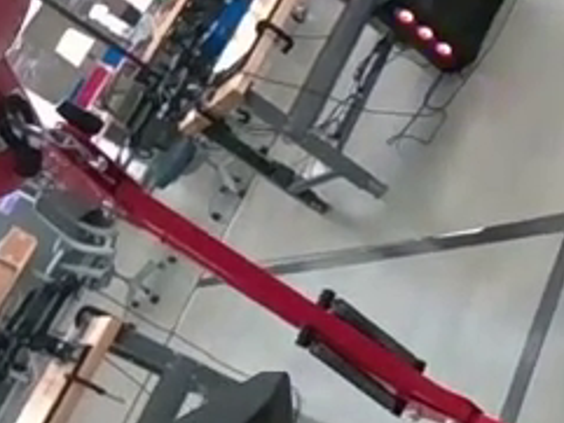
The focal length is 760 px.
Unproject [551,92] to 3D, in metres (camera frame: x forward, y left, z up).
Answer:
(2.770, -1.008, 0.456)

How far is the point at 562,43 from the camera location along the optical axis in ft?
9.45

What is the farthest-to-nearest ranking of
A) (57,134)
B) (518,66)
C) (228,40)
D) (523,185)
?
(228,40)
(518,66)
(523,185)
(57,134)

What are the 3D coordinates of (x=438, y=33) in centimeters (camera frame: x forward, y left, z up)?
(345.2, -71.4, 80.5)

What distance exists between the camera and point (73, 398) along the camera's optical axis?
268.3 centimetres

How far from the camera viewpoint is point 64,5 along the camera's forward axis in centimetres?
438.6

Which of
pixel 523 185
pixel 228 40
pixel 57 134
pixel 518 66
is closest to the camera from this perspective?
pixel 57 134

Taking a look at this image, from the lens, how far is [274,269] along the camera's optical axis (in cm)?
425.3

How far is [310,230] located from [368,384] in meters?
3.74

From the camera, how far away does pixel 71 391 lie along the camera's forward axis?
8.800ft

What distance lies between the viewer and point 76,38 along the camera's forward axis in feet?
14.89

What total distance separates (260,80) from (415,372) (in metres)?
3.26

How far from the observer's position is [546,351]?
2.01 metres

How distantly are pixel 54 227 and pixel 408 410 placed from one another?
4.20 metres

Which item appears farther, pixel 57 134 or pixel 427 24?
pixel 427 24

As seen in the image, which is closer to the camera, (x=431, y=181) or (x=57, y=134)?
(x=57, y=134)

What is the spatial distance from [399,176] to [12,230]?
2121mm

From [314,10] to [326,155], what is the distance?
0.76 m

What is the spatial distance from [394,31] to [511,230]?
1409 millimetres

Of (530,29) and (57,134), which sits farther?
(530,29)

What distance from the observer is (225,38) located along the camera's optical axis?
3.92 m

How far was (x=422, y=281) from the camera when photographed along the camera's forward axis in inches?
111.54

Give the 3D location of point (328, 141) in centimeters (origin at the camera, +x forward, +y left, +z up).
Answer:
(368.3, -23.4, 33.0)
